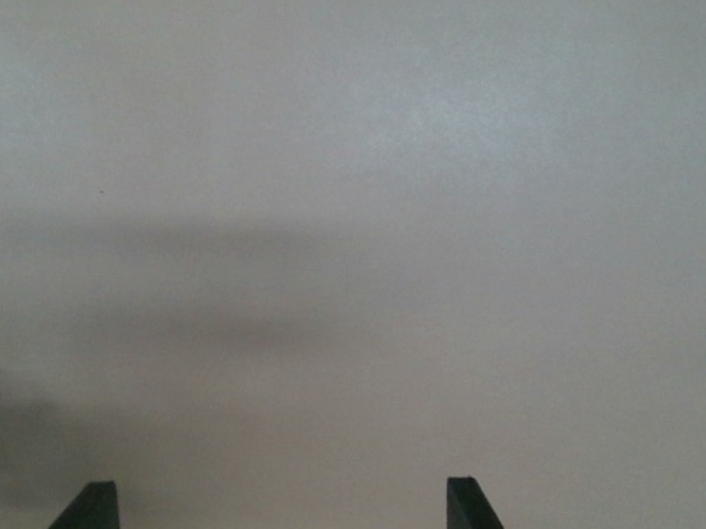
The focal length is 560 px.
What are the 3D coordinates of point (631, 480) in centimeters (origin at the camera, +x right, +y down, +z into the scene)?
(30.3, 23.6, 61.0)

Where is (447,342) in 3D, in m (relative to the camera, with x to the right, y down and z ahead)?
(0.098, 0.082, 0.584)

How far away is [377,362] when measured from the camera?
587 millimetres

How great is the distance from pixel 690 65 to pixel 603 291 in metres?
0.22

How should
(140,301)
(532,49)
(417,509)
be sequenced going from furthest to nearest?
(417,509)
(140,301)
(532,49)

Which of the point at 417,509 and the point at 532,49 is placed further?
the point at 417,509

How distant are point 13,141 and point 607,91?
23.05 inches

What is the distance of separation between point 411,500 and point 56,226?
19.04 inches

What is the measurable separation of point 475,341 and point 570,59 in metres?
0.29

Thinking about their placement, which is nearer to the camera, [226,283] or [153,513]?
[226,283]

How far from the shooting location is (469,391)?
1.944 feet

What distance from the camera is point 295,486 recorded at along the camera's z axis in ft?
2.00

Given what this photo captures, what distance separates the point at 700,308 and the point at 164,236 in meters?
0.55

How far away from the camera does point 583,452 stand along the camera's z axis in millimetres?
604

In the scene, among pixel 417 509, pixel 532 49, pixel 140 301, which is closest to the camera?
pixel 532 49

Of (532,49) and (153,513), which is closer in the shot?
(532,49)

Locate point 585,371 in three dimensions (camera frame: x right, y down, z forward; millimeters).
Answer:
(243, 112, 589)

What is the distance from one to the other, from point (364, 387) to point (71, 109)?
1.351ft

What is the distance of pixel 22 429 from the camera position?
0.60 meters

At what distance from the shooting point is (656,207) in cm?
56.1

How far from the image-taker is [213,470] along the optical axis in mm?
606

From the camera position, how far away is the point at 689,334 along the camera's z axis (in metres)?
0.58

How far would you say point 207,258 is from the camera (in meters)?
0.57
